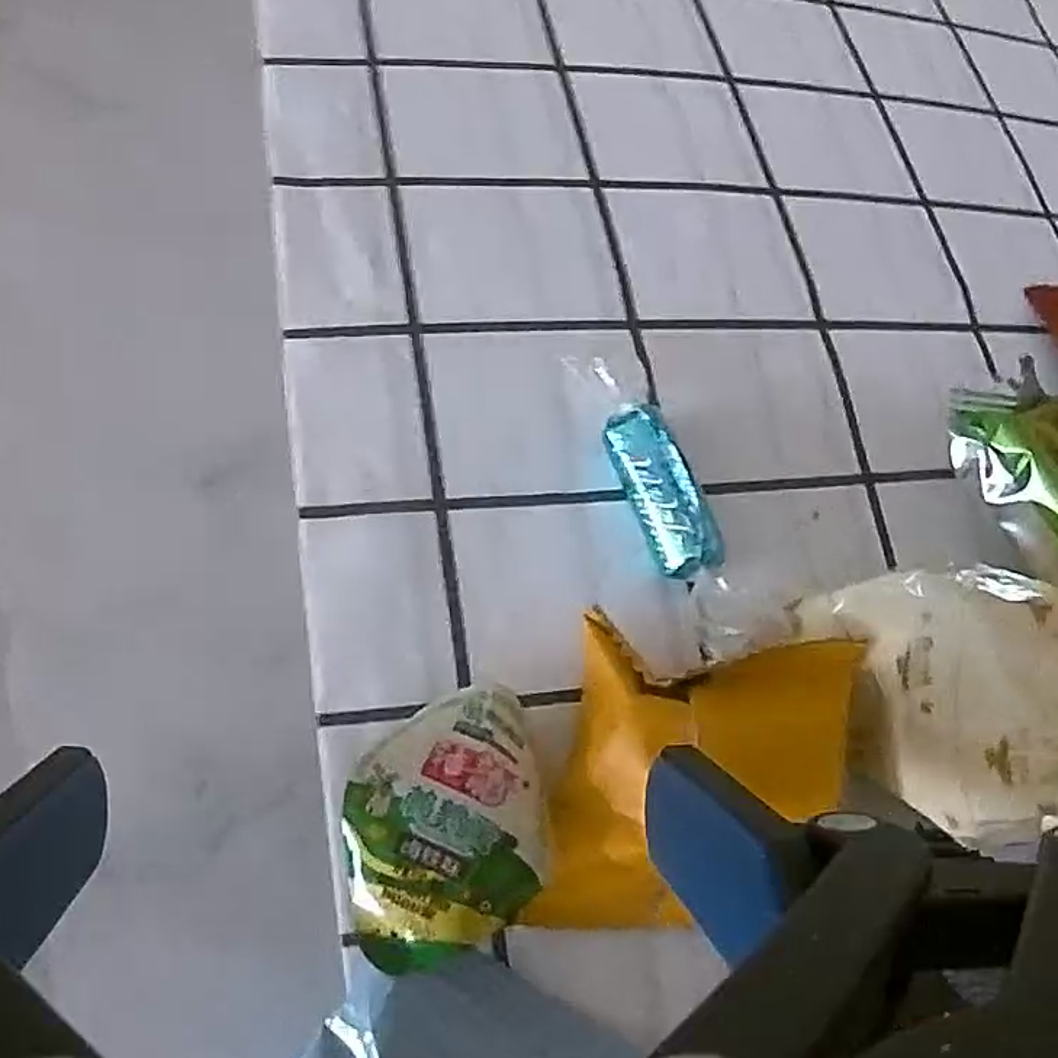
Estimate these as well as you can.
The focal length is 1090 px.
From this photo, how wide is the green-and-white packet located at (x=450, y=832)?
About 0.03 metres across.
